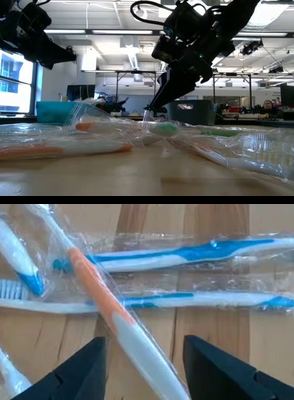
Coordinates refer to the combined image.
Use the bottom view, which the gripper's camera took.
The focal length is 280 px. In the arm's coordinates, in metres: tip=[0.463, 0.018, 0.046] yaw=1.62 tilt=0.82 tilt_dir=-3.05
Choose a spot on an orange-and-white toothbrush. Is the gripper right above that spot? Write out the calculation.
Orange-and-white toothbrush: pixel (117, 319)
Going straight down, the gripper lands at: (146, 367)
Error right in the image ~ -0.015 m
Error up in the image ~ 0.024 m
Image right, in the arm's axes = (cos(yaw), sin(yaw)) = (cos(1.62), sin(1.62)) = (-0.049, 0.999)
Image up, in the arm's axes = (-sin(yaw), cos(yaw)) = (-0.999, -0.049)
Move = error right * image right + error up * image up = -0.015 * (-0.049, 0.999) + 0.024 * (-0.999, -0.049) = (-0.023, -0.016) m
New position = tip + move = (0.463, 0.018) + (-0.023, -0.016) = (0.440, 0.002) m
Length of the move = sqrt((-0.023)**2 + (-0.016)**2) = 0.028 m
Lined up (within 0.02 m)? 0.028 >= 0.02, so no
